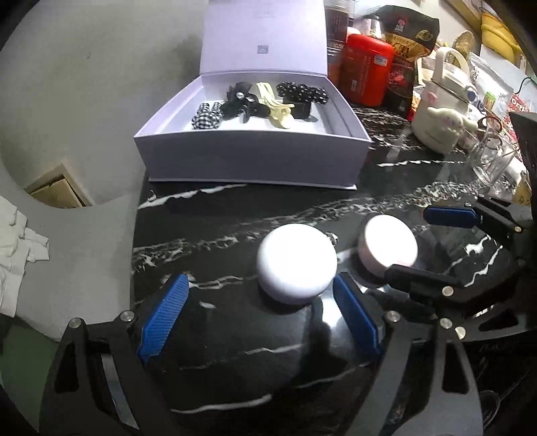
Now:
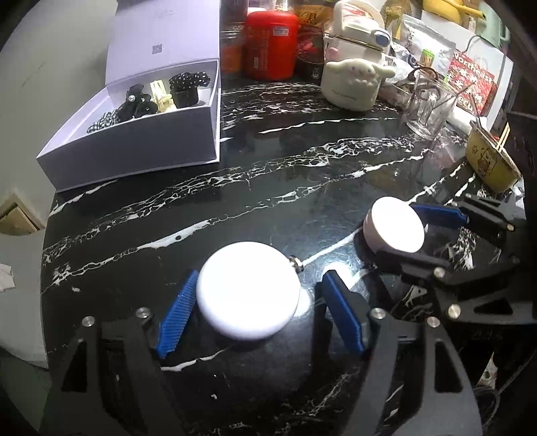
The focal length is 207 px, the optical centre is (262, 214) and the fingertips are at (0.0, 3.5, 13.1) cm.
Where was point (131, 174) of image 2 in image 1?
[260, 182]
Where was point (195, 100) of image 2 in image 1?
[307, 114]
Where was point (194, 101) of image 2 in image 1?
[307, 115]
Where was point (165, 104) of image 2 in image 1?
[282, 112]
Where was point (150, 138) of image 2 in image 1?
[290, 152]
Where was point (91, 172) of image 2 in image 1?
[206, 168]
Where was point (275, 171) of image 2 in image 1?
[400, 208]
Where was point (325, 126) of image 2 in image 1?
[420, 166]
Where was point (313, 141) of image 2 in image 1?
[414, 180]
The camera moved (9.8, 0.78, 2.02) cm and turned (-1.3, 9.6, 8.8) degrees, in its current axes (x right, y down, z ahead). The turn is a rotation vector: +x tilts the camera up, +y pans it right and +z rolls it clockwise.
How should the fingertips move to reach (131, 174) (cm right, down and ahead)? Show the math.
Same point in image 1: (260, 182)
Lens distortion: too large to triangulate
Estimated depth ≈ 17.9 cm
Right of the camera ≈ -13.6 cm
Down from the camera ≈ -4.2 cm
Offset = (right, down, depth) - fingertips = (-13.6, -4.2, 17.9) - (0.0, 3.5, 13.1) = (-13.6, -7.7, 4.8) cm
Between the fingers? no
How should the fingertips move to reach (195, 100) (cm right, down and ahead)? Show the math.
Same point in image 1: (307, 114)
Lens distortion: too large to triangulate
Estimated depth ≈ 26.7 cm
Right of the camera ≈ -10.2 cm
Down from the camera ≈ -17.3 cm
Offset = (right, down, depth) - fingertips = (-10.2, -17.3, 26.7) - (0.0, 3.5, 13.1) = (-10.2, -20.8, 13.6) cm
Between the fingers? no
